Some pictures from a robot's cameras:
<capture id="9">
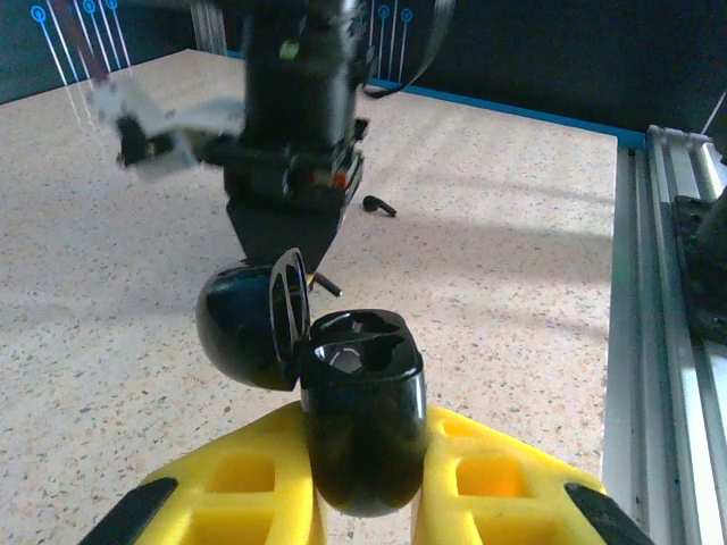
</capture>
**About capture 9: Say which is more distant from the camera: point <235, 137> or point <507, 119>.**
point <507, 119>

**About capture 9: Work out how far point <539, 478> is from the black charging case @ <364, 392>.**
about 2.7 centimeters

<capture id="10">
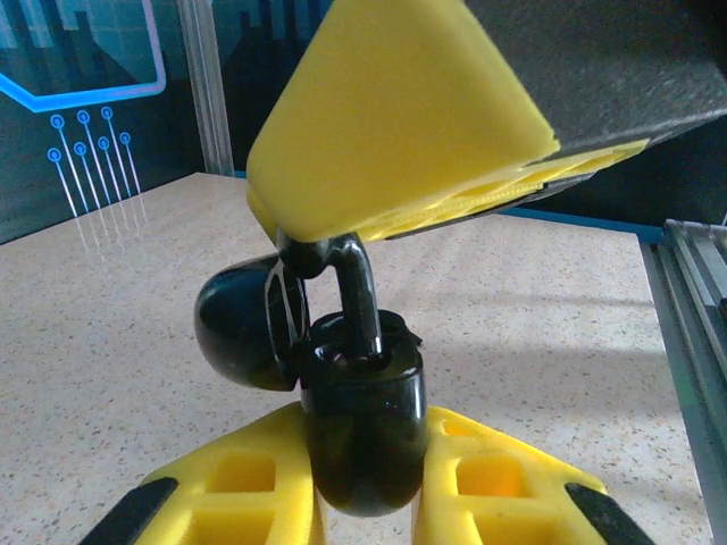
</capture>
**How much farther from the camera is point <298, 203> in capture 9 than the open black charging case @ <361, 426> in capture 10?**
15.6 centimeters

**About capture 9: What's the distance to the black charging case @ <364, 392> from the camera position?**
about 6.2 centimeters

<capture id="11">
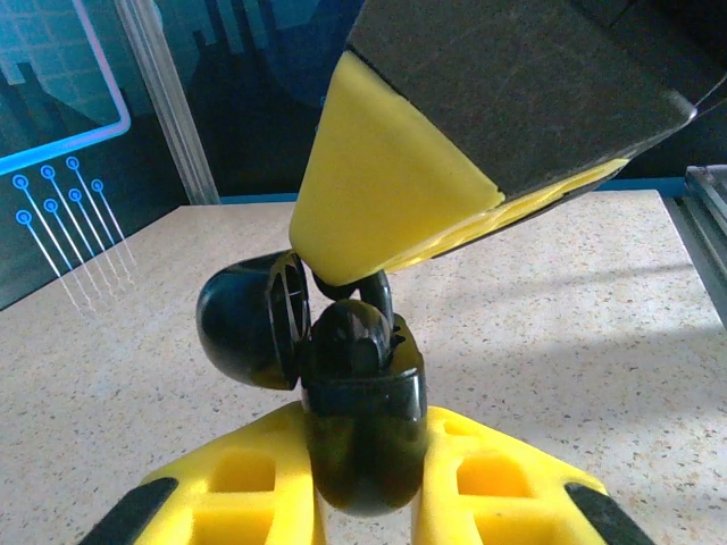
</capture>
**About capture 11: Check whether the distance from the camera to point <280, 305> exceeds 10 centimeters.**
no

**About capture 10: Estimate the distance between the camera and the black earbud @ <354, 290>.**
about 6.8 centimeters

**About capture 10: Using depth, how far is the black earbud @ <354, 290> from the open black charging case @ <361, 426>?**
about 2.0 centimeters

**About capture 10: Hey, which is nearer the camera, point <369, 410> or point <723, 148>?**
point <369, 410>

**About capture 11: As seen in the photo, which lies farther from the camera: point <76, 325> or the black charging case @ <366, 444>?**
point <76, 325>

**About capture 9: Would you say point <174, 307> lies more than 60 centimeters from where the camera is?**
no

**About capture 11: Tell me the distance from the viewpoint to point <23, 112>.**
about 53.8 centimeters

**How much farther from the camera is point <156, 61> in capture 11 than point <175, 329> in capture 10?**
30.2 centimeters

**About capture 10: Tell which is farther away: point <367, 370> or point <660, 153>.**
point <660, 153>

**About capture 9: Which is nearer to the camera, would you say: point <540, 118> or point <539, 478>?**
point <539, 478>

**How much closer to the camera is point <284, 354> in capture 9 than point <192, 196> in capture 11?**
71.1 centimeters

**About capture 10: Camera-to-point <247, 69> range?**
about 73.4 centimeters

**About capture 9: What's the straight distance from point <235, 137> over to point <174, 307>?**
about 13.7 centimeters

